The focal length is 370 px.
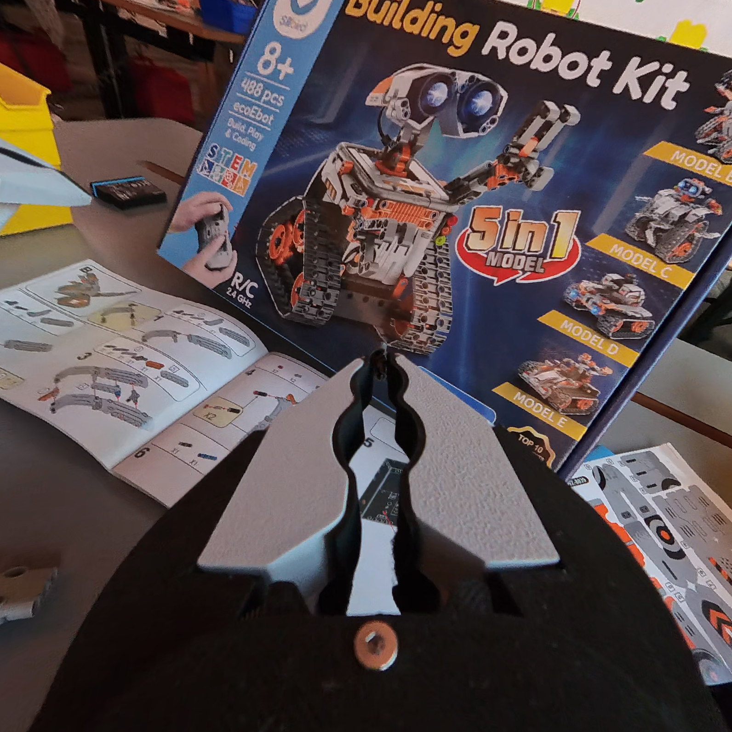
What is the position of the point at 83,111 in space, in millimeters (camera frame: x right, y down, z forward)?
(-1916, -1718, 2738)

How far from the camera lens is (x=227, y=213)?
269 mm

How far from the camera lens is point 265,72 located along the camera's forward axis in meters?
0.264

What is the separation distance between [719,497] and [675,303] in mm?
186

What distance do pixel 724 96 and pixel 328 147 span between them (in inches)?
7.87

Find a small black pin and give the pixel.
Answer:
[379, 363]

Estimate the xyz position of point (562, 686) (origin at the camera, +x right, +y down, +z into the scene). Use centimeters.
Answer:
(2.5, 4.0, 4.3)

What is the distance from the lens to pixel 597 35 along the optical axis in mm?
189

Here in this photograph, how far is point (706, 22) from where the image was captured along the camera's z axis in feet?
0.780

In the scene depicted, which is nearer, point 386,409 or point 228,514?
point 228,514

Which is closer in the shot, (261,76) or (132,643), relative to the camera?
(132,643)

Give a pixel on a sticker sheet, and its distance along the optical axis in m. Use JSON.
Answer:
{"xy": [706, 567], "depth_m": 0.208}

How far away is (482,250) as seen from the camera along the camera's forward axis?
0.659 ft

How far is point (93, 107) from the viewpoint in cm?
284.2

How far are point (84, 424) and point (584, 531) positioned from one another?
0.224 m

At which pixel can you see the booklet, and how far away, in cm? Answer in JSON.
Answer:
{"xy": [108, 366], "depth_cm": 22.5}

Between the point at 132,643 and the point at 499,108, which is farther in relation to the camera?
the point at 499,108

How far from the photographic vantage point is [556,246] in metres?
0.187

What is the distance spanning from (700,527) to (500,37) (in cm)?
32.0

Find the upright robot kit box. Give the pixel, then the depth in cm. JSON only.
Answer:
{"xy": [466, 209], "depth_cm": 20.6}

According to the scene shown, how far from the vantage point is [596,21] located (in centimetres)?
25.4
